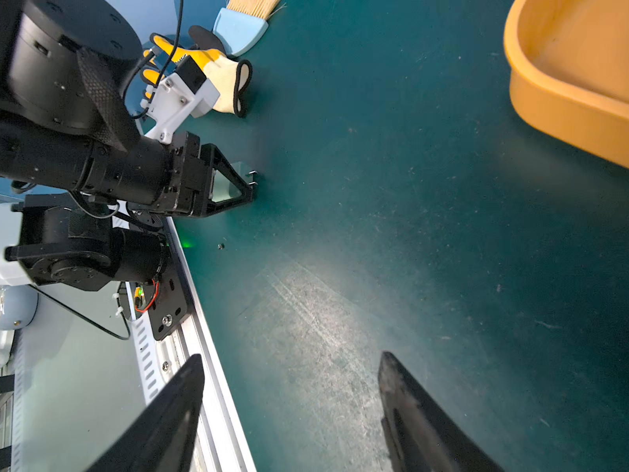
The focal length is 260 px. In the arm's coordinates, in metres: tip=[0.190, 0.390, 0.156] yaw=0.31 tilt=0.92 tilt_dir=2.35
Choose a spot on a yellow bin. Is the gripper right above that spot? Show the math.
Yellow bin: at (582, 48)
Spot straight below the gripper: (381, 347)
Error right in the image ≈ 0.159 m
Error up in the image ≈ 0.192 m
Image right, in the arm's axes = (cos(yaw), sin(yaw)) = (cos(0.31), sin(0.31)) = (0.952, 0.305)
Image up, in the arm's axes = (-sin(yaw), cos(yaw)) = (-0.305, 0.952)
Move = error right · image right + error up · image up = 0.159 · (0.952, 0.305) + 0.192 · (-0.305, 0.952) = (0.093, 0.231) m
Goal = tip + move = (0.190, 0.390) + (0.093, 0.231) = (0.283, 0.621) m
Distance to move = √(0.093² + 0.231²) = 0.249 m
Lined up (within 0.02 m)? 0.249 ≥ 0.02, so no
